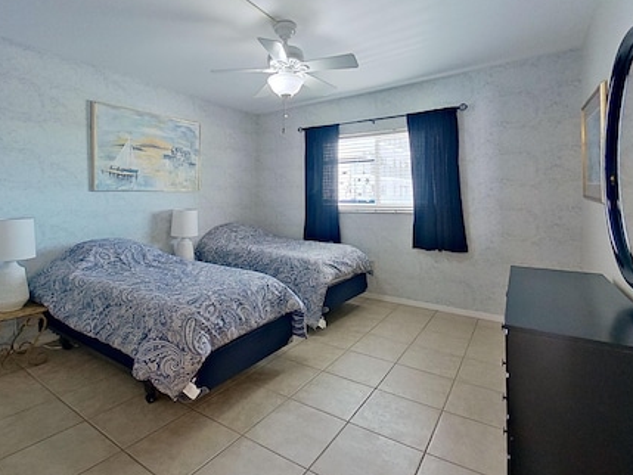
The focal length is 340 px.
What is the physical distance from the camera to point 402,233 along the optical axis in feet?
12.9

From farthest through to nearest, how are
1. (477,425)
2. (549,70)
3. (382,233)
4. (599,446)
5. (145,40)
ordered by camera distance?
(382,233)
(549,70)
(145,40)
(477,425)
(599,446)

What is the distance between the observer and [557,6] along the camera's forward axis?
2.37m

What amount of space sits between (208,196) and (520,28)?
11.4 feet

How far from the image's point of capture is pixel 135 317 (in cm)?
200

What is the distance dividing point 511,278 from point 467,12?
5.95 ft

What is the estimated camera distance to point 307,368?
247 centimetres

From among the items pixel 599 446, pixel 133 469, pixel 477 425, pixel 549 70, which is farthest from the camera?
pixel 549 70

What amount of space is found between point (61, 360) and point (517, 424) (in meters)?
2.97

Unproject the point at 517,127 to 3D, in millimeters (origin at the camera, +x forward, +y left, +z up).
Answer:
(3250, -1833, 1009)

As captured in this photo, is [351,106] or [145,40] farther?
[351,106]

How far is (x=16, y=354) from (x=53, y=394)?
810 millimetres

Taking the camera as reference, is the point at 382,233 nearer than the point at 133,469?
No

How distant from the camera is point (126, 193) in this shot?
3.31 m

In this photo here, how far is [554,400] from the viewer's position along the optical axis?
114cm

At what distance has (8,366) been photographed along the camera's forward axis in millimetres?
2335

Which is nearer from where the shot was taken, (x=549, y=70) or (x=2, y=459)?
(x=2, y=459)

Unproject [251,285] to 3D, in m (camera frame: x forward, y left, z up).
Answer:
(2.33, 0.46, -0.34)

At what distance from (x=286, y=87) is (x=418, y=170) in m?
1.84

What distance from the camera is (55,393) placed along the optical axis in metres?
2.04

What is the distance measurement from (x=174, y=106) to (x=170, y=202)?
107 centimetres

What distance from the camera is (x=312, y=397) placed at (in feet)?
6.89

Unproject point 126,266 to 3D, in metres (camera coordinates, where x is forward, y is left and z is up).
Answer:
(2.82, 1.66, -0.25)
